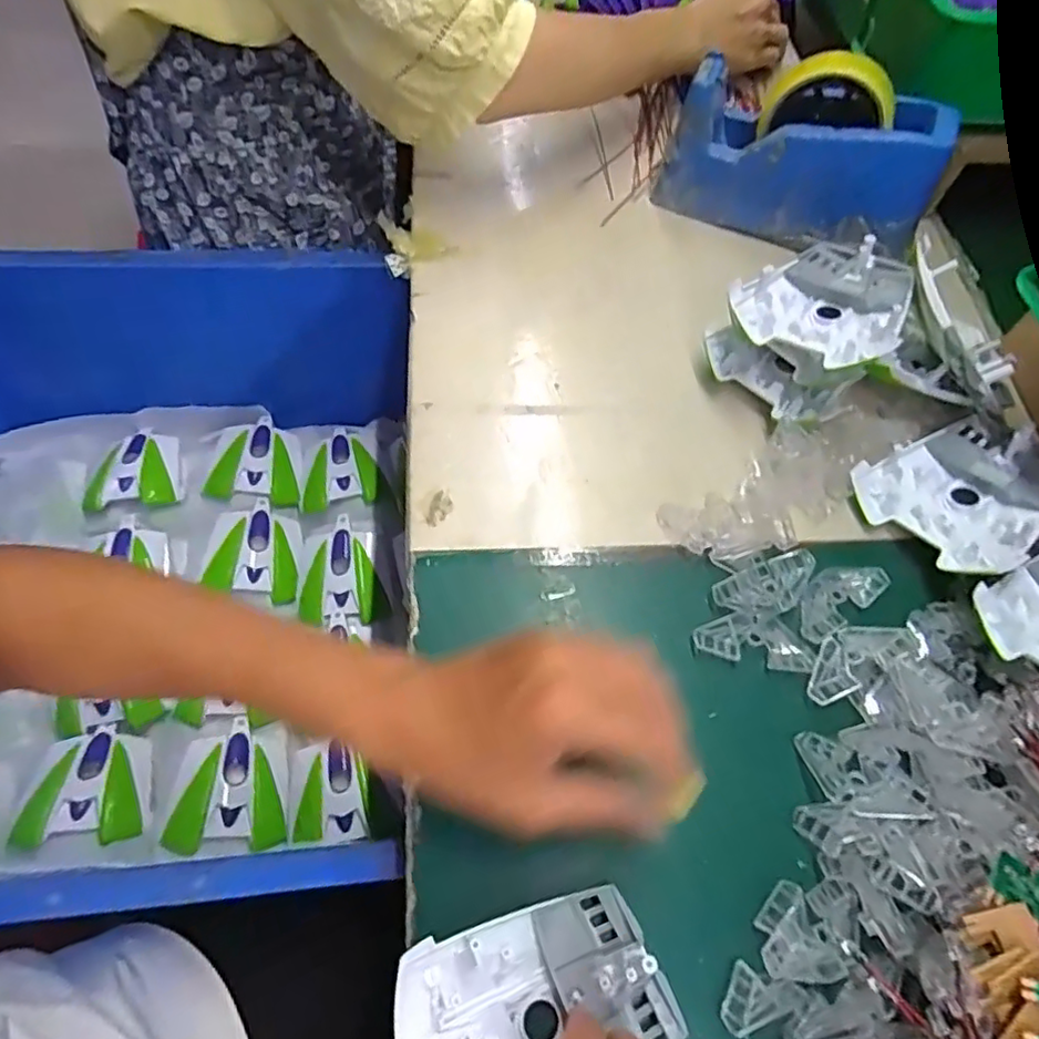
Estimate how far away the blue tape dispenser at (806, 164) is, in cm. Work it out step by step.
Edge pixels: (674, 131), (937, 185)
Real size ≈ 20.7 cm
Size in the image = √((937 − 674)² + (185 − 131)²) = 268 px
Focal length ≈ 670 px
Depth = focal length × real size ÷ size in the image = 670 × 20.7 ÷ 268 = 51.8 cm
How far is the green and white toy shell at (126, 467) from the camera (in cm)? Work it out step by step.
Edge pixels: (85, 491), (182, 491)
Real size ≈ 10.1 cm
Size in the image = 182 − 85 = 97 px
Depth = focal length × real size ÷ size in the image = 670 × 10.1 ÷ 97 = 69.8 cm
